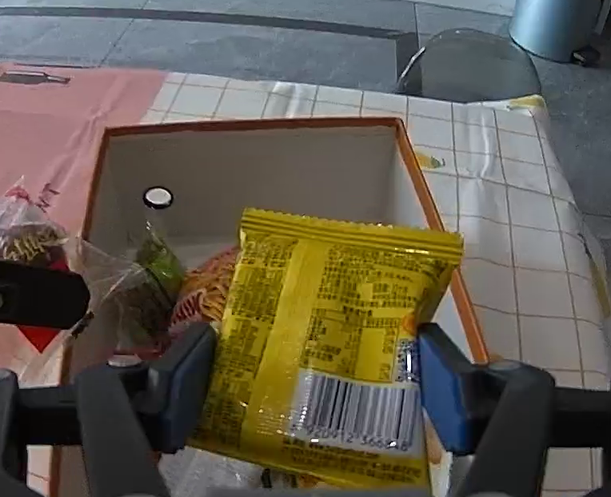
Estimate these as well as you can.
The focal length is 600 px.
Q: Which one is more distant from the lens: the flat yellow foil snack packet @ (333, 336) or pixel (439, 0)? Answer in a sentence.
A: Of the flat yellow foil snack packet @ (333, 336) and pixel (439, 0), the more distant from the viewpoint is pixel (439, 0).
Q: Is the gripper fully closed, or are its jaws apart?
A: Apart, around a packet
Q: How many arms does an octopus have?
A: An octopus has eight arms.
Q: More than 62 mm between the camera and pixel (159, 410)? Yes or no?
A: yes
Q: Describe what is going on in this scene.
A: A two-jawed gripper is holding a yellow packet above an open box with a pale inside and orange-brown edges. Other wrapped items are in the box, which sits on a table with a white checked and pink covering. A grey tiled floor is visible beyond the table.
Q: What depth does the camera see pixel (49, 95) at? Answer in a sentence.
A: The z-distance from the camera to pixel (49, 95) is 605 mm.
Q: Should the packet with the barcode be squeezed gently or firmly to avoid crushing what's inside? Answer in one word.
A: Gently
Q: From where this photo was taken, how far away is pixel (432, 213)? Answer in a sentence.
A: The photo places pixel (432, 213) at a depth of 361 mm.
